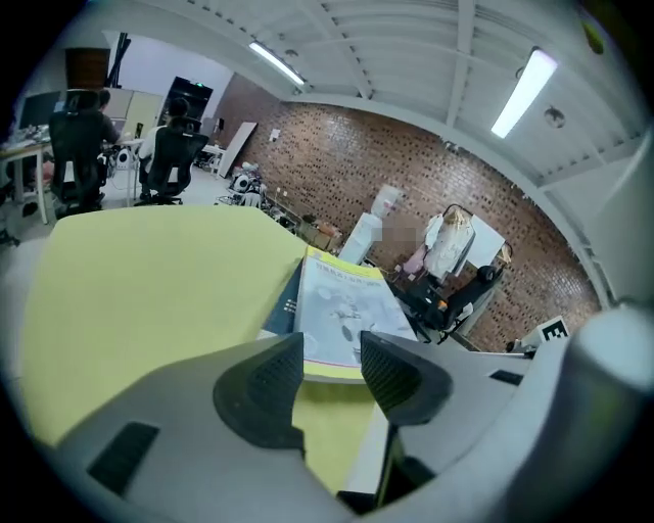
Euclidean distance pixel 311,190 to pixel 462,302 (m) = 3.2
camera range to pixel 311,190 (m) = 3.1
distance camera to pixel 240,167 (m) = 3.9
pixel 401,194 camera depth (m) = 2.4
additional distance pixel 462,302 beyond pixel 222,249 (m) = 1.1
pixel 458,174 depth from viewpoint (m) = 1.9
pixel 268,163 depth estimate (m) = 3.5
